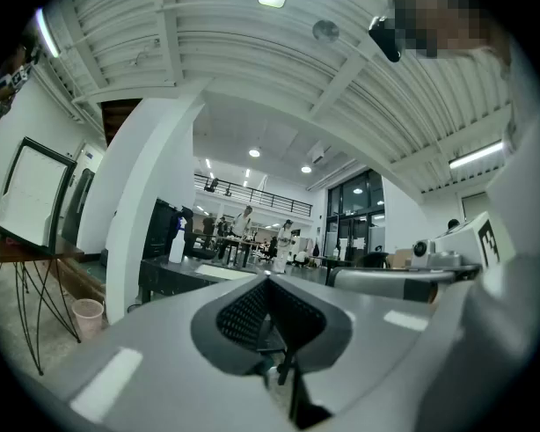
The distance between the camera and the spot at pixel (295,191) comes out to seven hundred forty-six centimetres.
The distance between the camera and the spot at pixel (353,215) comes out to five hundred one centimetres.
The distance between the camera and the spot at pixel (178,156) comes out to two hundred twenty-four centimetres.
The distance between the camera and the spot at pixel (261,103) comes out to one hundred twenty-three centimetres.
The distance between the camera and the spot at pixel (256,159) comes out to six hundred seventy-four centimetres.
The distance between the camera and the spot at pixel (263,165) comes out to six hundred ninety-five centimetres.
